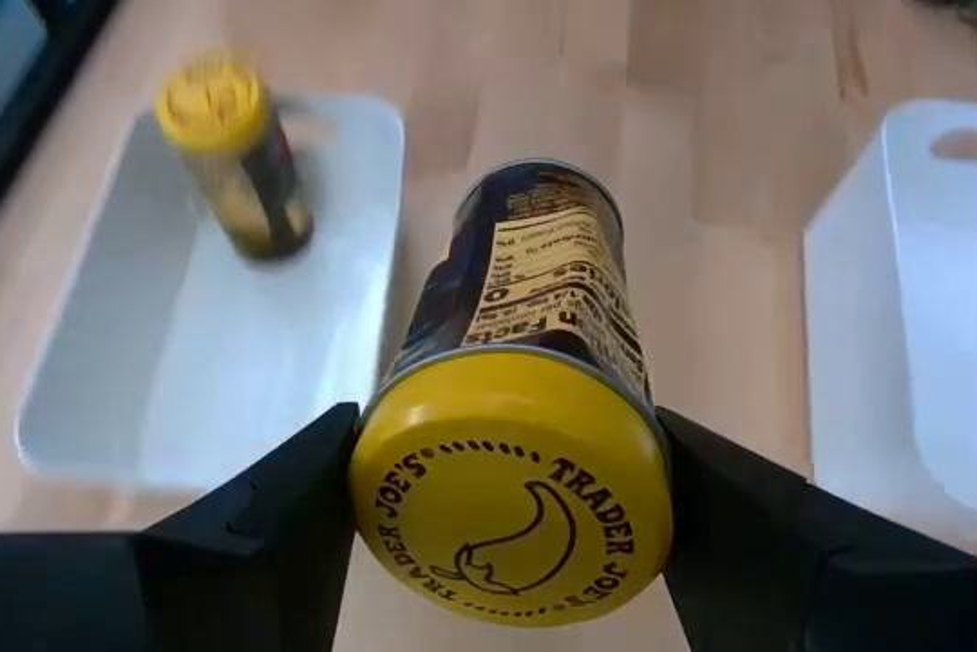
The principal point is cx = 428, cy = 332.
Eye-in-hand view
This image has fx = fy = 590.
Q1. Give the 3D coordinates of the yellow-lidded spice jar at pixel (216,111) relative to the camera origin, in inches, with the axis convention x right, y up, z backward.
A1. (-3.6, 3.7, -9.8)

